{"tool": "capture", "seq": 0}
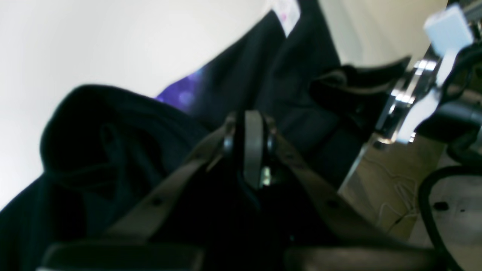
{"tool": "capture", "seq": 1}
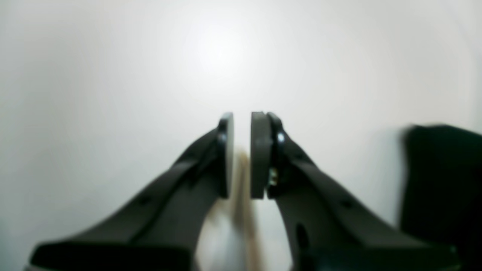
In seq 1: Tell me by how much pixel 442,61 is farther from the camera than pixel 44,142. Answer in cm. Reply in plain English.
5.0cm behind.
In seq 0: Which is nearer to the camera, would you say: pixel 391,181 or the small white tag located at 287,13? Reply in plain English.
The small white tag located at 287,13 is closest.
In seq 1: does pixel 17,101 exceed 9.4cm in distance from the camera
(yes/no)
yes
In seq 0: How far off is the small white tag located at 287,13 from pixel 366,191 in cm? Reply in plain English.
Roughly 151.3cm in a straight line.
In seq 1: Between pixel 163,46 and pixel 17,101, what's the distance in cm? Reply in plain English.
About 10.3cm.
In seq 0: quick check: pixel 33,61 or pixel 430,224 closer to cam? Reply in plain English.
Pixel 33,61 is closest.
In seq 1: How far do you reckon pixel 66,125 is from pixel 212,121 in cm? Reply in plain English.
Best guess: 9.7cm.
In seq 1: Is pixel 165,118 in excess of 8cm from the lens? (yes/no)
yes
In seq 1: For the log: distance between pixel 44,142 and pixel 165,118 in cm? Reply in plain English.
Straight line: 8.0cm.
